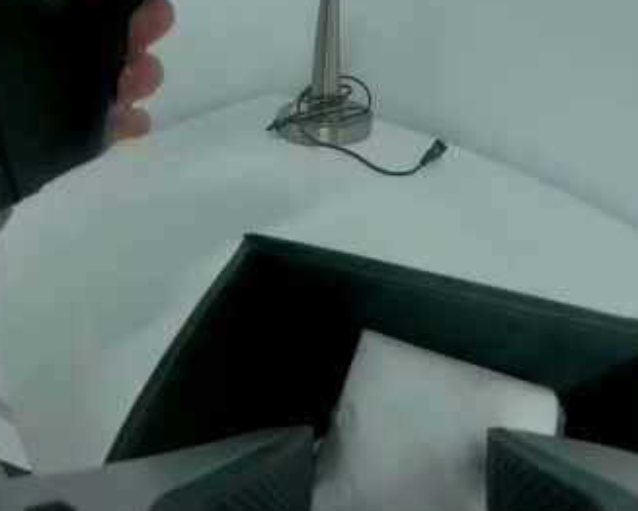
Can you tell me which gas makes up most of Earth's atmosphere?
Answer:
Nitrogen
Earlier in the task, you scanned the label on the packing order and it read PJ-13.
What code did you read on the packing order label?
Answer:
It was PJ-13.
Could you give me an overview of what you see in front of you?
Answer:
An open black container with a white item inside sits on a white surface, with your gripper jaws reaching toward it. Behind it stands a metal pole on a base with a dark cable, next to pale walls. At the upper left, someone's fingers are holding a black object.
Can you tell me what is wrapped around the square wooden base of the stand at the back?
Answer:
The base is actually round and metallic, with a dark cable looped around it.
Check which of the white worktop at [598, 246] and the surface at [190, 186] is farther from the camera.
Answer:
The surface at [190, 186].
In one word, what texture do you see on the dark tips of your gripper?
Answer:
Ridged
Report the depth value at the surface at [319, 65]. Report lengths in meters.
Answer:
0.398 m.
